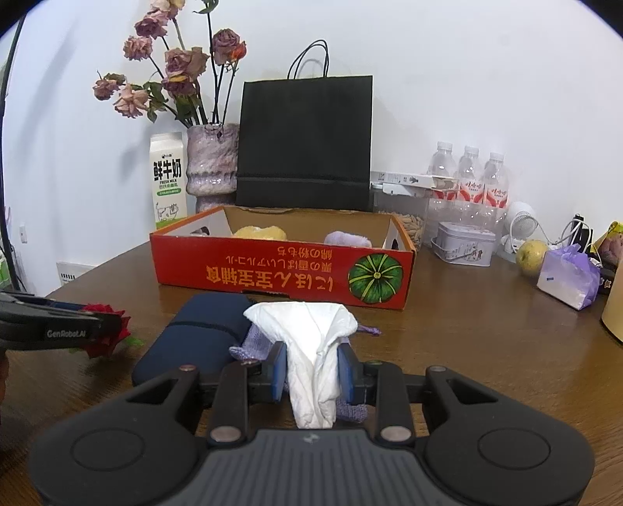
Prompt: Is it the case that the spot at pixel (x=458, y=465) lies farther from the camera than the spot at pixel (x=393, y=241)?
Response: No

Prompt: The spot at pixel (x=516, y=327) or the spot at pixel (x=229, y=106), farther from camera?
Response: spot at pixel (x=229, y=106)

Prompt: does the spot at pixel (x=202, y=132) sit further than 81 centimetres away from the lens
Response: No

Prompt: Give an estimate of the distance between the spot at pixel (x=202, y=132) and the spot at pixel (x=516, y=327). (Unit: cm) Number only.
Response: 62.1

